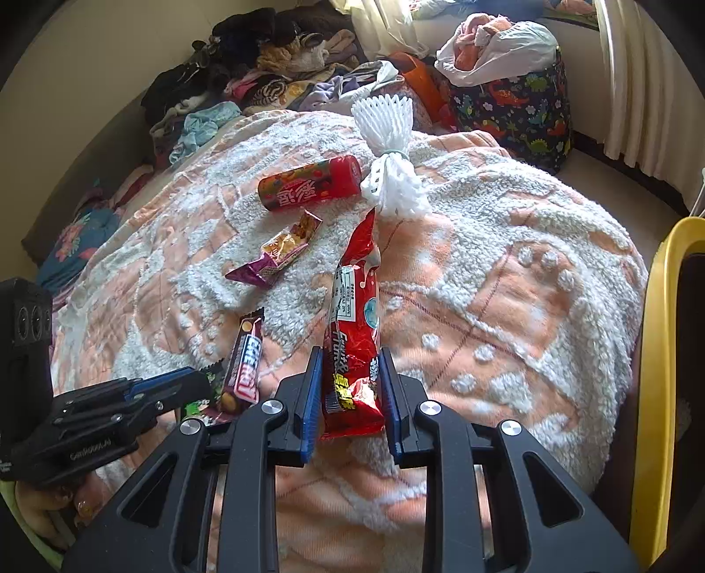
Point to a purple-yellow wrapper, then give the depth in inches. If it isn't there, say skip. (x=277, y=255), 7.5 inches
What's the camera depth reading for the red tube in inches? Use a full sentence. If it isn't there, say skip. The photo places the red tube at a depth of 8.2 inches.
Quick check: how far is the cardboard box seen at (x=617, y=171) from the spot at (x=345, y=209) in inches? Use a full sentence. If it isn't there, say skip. skip
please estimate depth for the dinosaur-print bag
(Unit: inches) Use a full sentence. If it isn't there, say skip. The distance from the camera to the dinosaur-print bag is 24.9 inches.
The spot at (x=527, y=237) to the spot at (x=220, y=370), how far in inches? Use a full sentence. In the real scene, the spot at (x=527, y=237) and the spot at (x=220, y=370) are separated by 8.3 inches, point to point.
